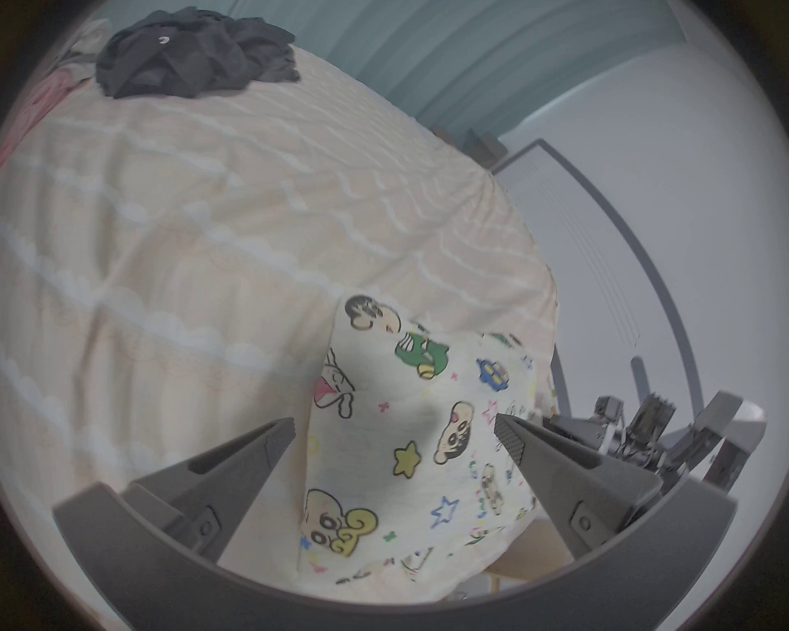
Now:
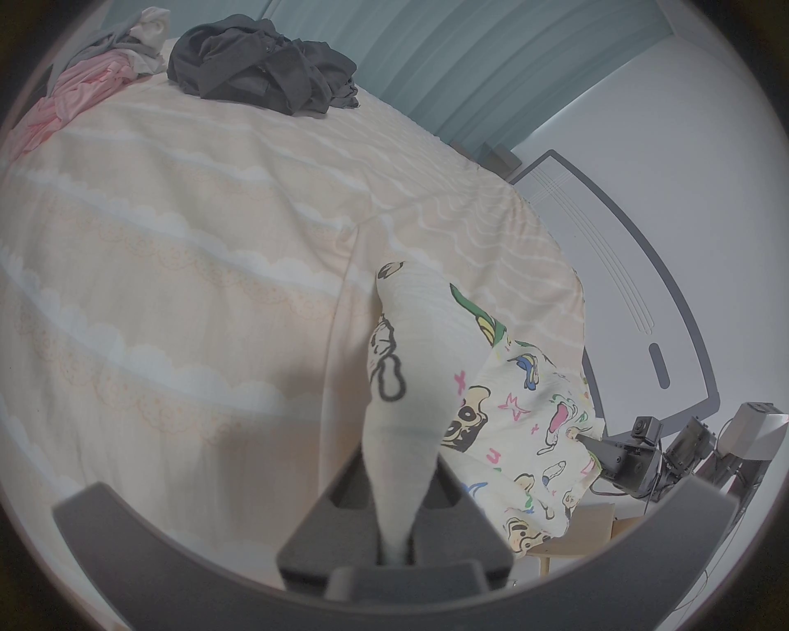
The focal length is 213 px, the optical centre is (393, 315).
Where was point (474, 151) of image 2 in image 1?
[458, 137]
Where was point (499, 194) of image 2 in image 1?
[469, 178]
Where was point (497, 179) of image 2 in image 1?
[471, 163]
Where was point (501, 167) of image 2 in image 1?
[485, 155]
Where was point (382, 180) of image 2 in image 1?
[262, 156]
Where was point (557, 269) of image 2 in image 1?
[524, 266]
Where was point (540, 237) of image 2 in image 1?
[508, 227]
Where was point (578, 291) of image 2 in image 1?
[550, 293]
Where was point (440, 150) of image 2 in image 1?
[407, 129]
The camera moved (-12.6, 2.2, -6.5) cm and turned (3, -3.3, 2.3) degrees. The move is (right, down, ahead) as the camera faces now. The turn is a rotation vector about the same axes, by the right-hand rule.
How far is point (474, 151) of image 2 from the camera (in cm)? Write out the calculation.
Same point in image 1: (458, 137)
Lens distortion: too large to triangulate
Depth by eye ≈ 126.3 cm
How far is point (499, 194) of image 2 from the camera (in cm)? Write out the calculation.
Same point in image 1: (469, 178)
Lens distortion: too large to triangulate
Depth by eye ≈ 64.0 cm
